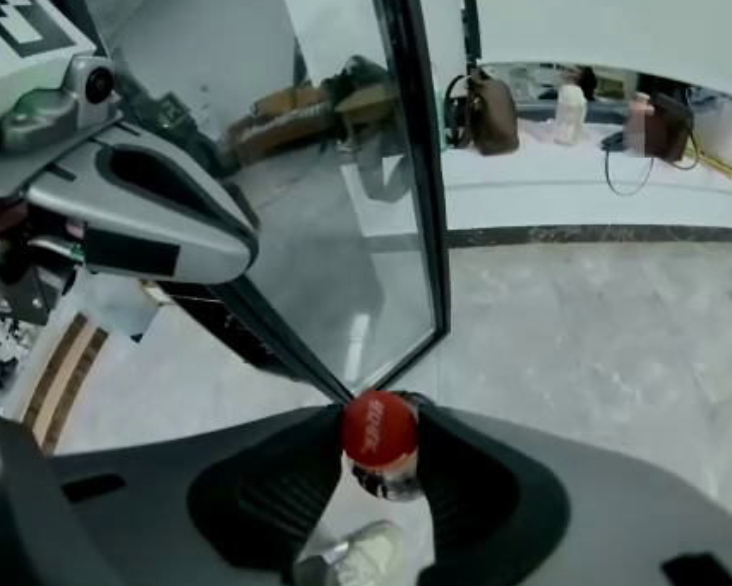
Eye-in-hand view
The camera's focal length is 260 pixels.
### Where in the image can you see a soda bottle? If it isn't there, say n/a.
<379, 427>

